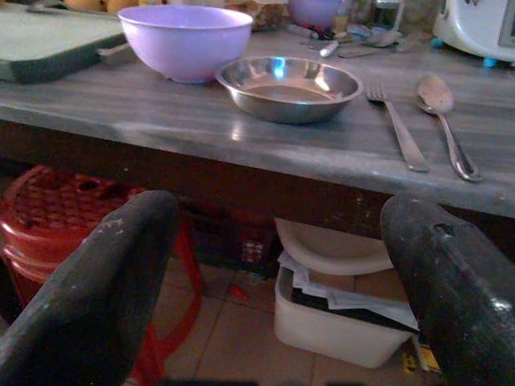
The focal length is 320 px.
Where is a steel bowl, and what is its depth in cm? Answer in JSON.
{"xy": [288, 77], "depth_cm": 35.6}
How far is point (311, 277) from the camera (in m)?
0.693
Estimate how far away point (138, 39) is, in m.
0.321
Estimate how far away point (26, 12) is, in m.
0.531
